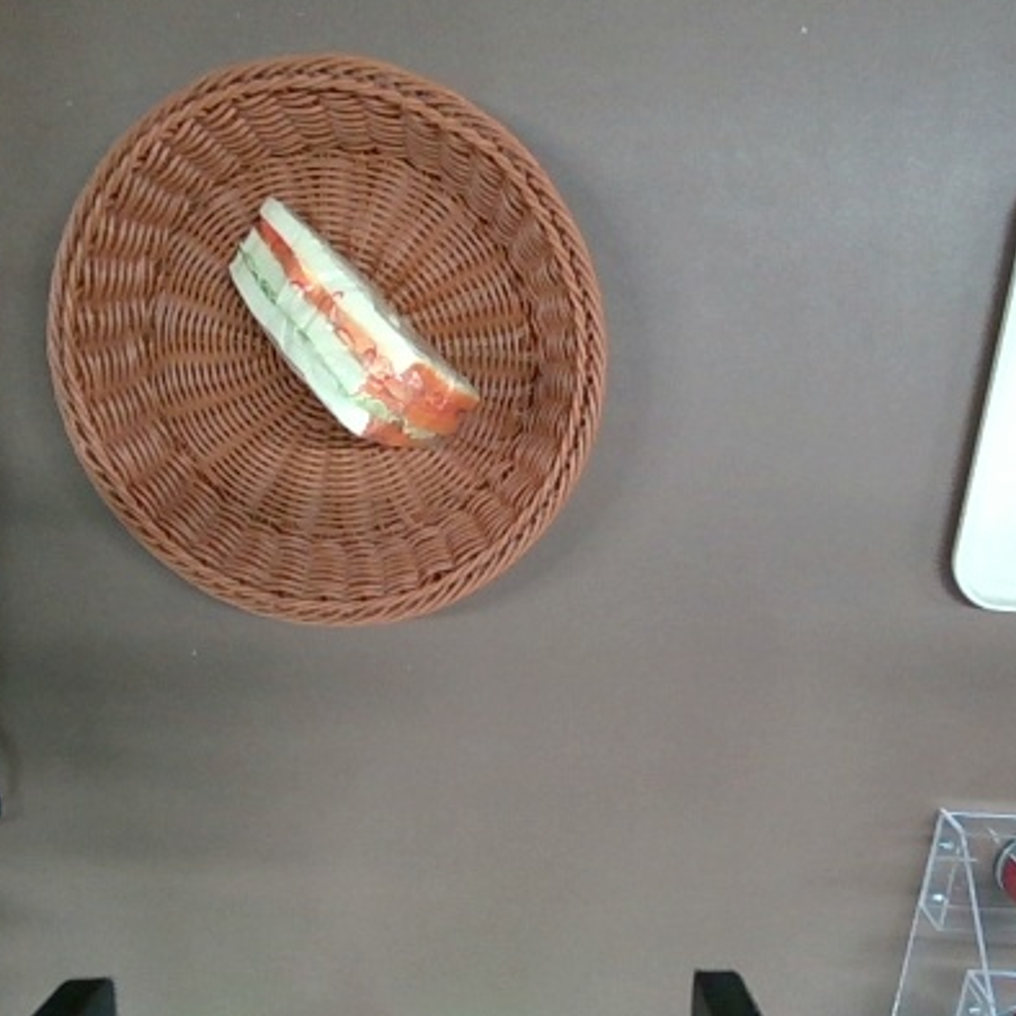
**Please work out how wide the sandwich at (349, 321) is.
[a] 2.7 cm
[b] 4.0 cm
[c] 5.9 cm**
c

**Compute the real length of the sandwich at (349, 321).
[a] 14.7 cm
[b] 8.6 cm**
a

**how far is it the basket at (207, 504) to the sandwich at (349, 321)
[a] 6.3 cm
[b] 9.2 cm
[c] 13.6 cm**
c

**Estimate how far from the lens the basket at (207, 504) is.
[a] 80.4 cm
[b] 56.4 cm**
b

